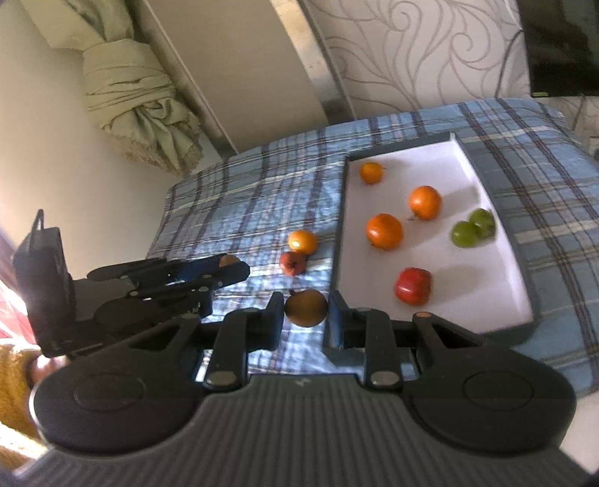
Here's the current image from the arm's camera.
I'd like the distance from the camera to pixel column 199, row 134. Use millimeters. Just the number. 718
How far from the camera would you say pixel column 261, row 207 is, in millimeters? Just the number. 490
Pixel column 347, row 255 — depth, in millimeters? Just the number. 301
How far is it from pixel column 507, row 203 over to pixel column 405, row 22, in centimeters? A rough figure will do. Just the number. 47
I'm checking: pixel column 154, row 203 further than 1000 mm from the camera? No
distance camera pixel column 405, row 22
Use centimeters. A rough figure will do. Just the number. 44
